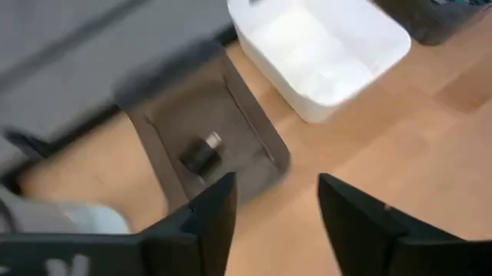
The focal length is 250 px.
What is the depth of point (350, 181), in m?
0.313
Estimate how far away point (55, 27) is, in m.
1.508
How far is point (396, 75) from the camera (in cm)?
35.1
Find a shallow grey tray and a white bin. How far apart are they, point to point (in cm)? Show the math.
Shallow grey tray: pixel (187, 100), depth ~ 36.1 cm
White bin: pixel (321, 44), depth ~ 36.9 cm
Difference in the image plane ~ 21.5 cm
Depth difference = 36.9 - 36.1 = 0.8 cm
Straight-line distance = sqrt(difference in the image plane**2 + depth difference**2) = sqrt(21.5**2 + 0.8**2) = 21.5 cm
